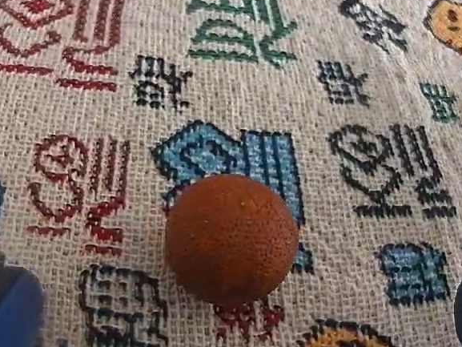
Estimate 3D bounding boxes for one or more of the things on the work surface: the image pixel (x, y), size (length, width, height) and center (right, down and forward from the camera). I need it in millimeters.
orange ball: [231, 240], [29, 26, 26], [-2, 19, 117] mm

